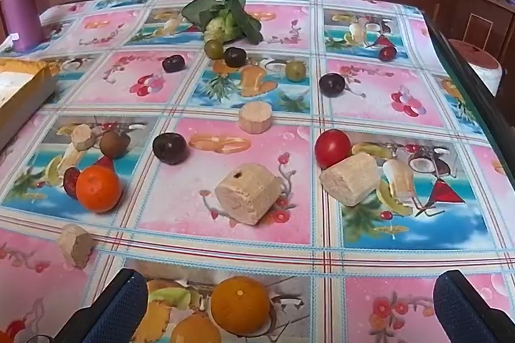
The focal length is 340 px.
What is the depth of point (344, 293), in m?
0.201
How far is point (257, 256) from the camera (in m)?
0.217
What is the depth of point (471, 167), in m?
0.293
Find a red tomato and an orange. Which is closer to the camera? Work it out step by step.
Red tomato: at (333, 147), depth ≈ 26.2 cm
Orange: at (240, 306), depth ≈ 16.6 cm
Comparison: 16.6 < 26.2
Closer: orange
